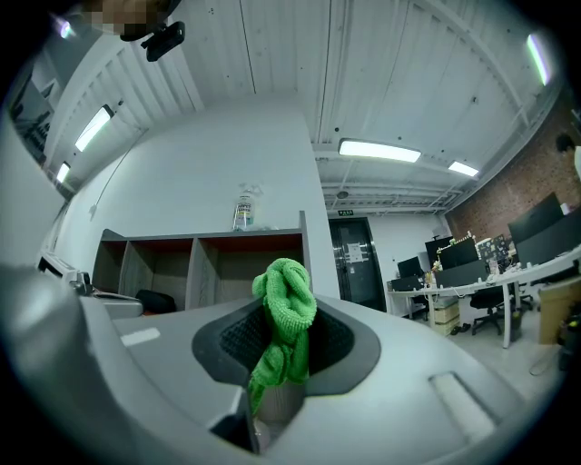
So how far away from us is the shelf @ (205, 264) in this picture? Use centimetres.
31
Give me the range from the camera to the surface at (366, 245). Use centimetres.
302
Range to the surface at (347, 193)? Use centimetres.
246
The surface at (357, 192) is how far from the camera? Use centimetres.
252
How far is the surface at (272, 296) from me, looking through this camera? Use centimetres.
8
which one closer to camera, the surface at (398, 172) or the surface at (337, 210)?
surface at (398, 172)
